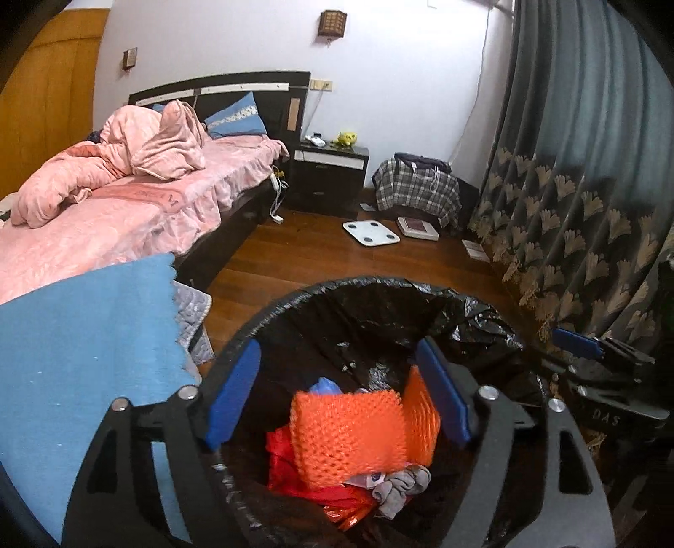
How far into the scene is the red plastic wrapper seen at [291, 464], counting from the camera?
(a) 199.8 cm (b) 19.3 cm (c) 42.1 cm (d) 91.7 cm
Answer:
(b)
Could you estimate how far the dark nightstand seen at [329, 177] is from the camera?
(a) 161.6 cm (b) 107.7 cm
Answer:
(a)
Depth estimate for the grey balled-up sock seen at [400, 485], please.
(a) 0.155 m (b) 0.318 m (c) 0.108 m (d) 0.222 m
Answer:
(d)
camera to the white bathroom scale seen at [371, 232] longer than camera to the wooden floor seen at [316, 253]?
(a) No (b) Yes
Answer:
(b)
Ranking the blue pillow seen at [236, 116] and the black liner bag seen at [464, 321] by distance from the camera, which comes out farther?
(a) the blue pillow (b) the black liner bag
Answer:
(a)
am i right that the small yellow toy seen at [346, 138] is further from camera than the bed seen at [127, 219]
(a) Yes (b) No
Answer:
(a)
